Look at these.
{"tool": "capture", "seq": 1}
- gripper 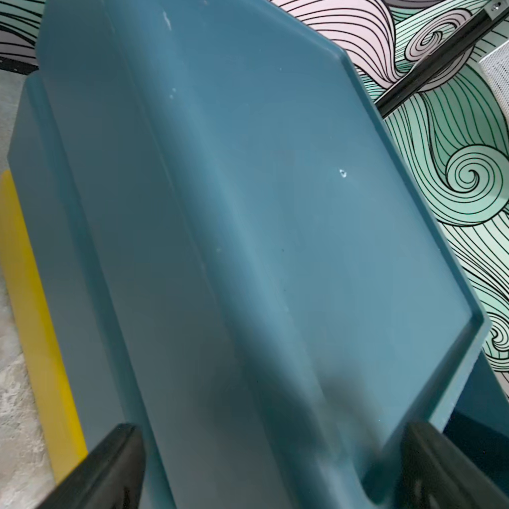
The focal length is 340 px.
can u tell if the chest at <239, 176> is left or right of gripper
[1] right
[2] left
[2]
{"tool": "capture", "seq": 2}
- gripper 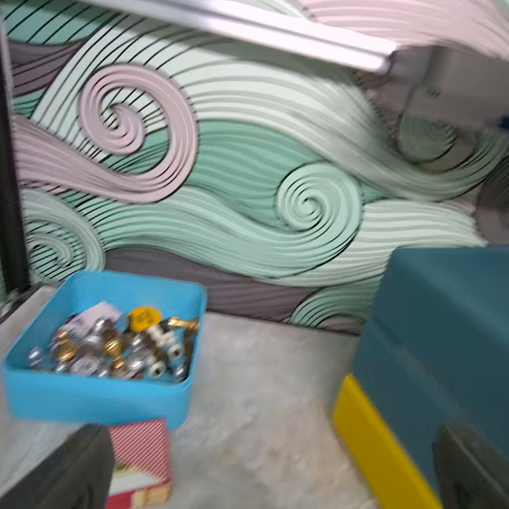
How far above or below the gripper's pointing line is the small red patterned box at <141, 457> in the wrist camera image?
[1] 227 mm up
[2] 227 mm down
[2]
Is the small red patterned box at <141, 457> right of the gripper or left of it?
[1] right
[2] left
[2]
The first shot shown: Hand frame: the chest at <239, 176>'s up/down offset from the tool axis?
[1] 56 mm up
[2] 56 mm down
[1]
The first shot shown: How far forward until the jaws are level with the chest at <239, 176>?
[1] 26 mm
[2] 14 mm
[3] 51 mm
[3]
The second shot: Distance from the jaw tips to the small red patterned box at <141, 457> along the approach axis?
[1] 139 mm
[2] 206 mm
[1]
